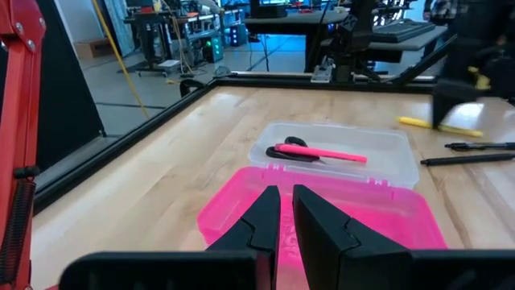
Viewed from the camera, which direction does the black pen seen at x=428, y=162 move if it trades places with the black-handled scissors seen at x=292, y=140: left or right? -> Left.
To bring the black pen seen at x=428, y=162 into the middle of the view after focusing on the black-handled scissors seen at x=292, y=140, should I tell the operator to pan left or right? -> Right.
